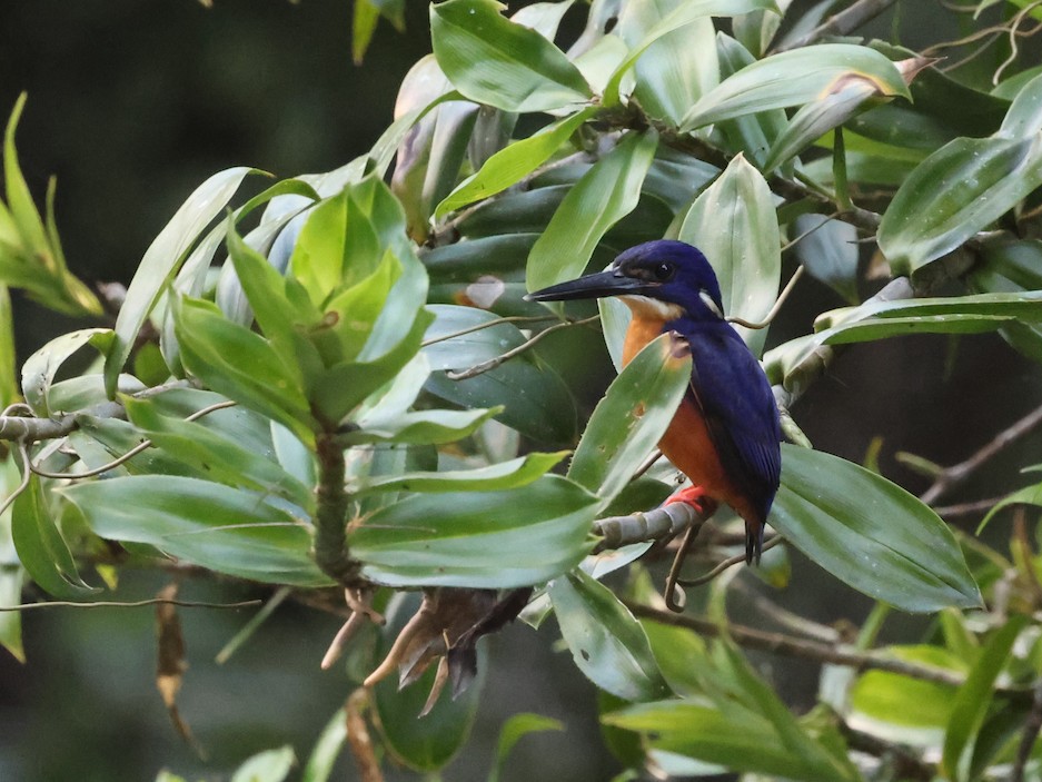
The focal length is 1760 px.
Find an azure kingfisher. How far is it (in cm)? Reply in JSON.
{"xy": [718, 378], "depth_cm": 68.7}
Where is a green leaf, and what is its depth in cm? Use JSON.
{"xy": [950, 315], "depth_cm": 63.0}
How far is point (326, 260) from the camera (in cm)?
52.6
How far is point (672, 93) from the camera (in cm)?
72.8
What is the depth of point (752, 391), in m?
0.674
